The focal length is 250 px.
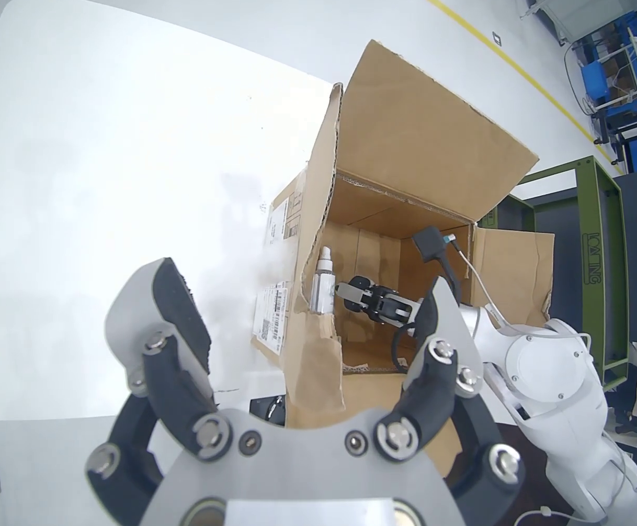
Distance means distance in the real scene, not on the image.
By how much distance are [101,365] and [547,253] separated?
70.2 cm

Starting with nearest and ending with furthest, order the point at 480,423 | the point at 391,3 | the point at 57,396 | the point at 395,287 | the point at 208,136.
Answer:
the point at 480,423 < the point at 57,396 < the point at 208,136 < the point at 395,287 < the point at 391,3

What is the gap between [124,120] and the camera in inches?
13.04

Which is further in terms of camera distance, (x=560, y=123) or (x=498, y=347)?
(x=560, y=123)

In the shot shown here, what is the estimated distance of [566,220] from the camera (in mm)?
1085

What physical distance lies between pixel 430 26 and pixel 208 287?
2.416 m

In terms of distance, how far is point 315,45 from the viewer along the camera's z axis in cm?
126.3

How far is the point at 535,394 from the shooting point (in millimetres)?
252

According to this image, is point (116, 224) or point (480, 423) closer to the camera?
point (480, 423)

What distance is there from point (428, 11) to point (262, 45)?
4.879 ft

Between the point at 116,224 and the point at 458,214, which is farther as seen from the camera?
the point at 458,214

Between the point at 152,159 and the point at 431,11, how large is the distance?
2.478 m

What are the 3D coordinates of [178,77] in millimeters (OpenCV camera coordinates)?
(-218, -291, 368)

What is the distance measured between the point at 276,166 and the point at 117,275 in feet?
0.976

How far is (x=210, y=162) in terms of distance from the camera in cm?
38.5

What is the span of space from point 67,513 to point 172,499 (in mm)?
465

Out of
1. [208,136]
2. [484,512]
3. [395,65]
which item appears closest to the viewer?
[484,512]

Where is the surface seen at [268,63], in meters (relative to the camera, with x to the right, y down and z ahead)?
(-0.091, -0.363, 0.441)

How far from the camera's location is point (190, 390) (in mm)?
65

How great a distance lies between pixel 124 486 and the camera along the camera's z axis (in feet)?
0.177

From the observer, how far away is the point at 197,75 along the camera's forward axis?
0.383m

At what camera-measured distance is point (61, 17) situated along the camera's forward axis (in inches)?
11.53

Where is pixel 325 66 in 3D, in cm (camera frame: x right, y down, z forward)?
(3.8, -102.2, 128.3)
